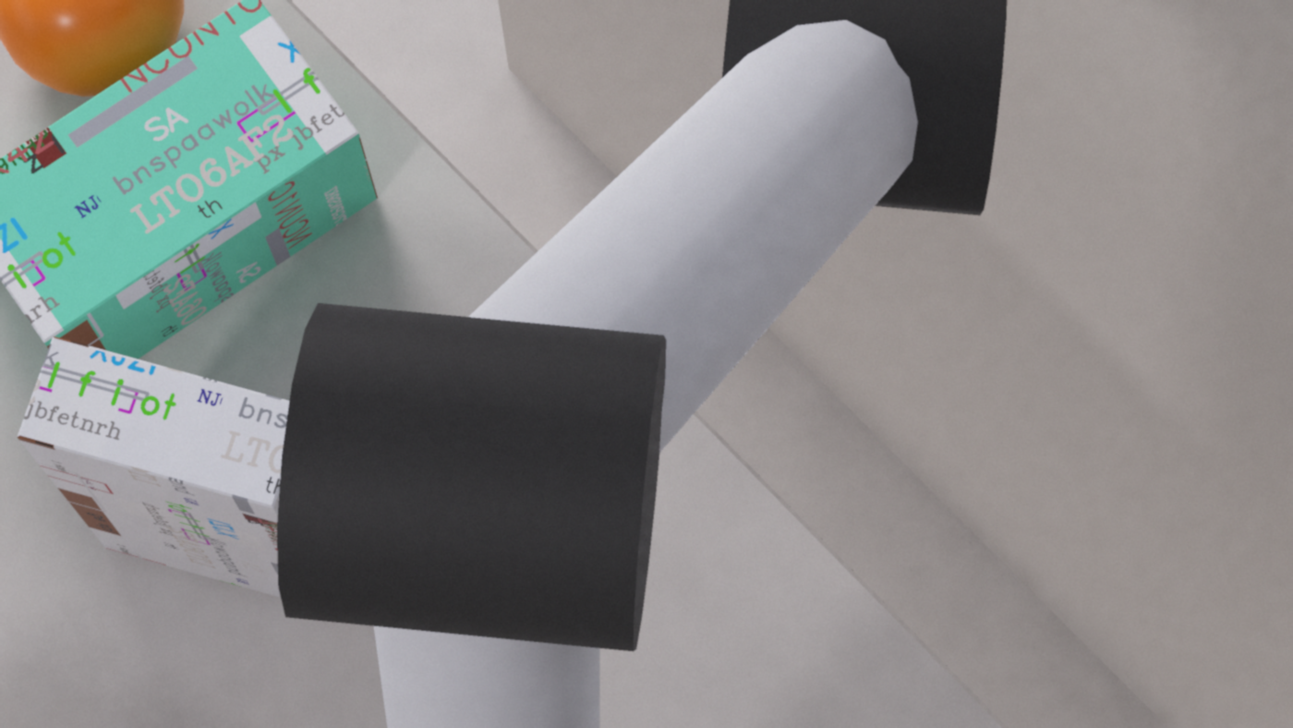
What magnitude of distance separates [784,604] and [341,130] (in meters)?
0.25

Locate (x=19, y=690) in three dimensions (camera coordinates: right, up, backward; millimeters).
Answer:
(-241, -125, -1177)

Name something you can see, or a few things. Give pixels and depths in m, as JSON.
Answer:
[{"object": "box", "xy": [163, 461], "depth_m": 1.032}]

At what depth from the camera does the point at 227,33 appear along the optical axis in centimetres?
117.5

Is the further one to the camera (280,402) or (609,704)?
(609,704)

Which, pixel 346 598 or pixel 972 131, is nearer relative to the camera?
pixel 346 598

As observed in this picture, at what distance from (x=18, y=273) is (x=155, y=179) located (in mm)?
62

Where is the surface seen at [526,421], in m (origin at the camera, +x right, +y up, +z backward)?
(-0.026, -0.013, -0.678)

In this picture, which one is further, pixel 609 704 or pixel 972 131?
pixel 609 704

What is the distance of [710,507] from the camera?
1194 millimetres

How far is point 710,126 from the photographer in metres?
0.82

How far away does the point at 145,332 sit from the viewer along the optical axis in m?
1.20

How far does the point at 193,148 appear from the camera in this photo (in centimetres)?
116.1

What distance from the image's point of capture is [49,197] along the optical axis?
1.16 metres

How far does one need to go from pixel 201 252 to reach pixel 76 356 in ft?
0.42

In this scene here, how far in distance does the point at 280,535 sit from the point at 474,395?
0.05 meters

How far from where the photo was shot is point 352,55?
80.46 inches

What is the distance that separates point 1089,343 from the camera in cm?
149.5
